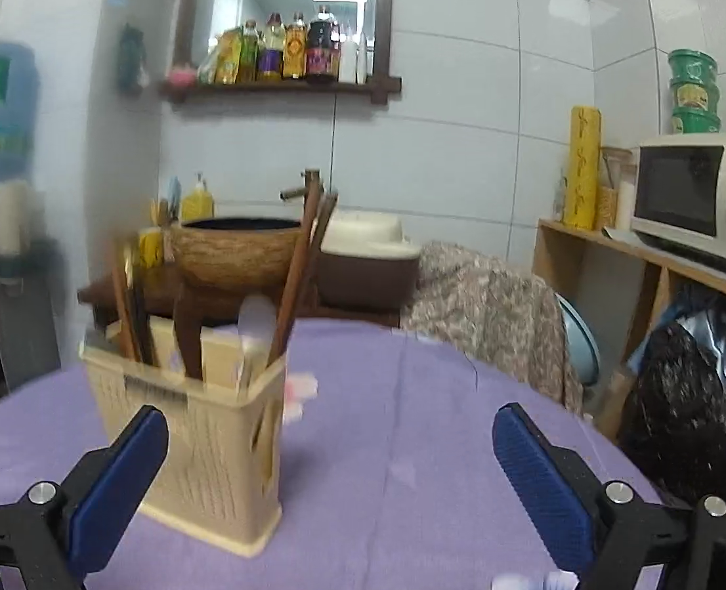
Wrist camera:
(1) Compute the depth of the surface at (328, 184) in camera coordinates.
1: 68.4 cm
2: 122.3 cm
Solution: 2
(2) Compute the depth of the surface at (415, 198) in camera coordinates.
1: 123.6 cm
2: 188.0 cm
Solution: 1
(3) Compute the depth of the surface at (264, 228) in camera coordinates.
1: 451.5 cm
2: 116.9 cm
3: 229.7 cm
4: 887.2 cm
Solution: 2
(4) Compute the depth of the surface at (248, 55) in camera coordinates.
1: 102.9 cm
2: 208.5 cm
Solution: 1
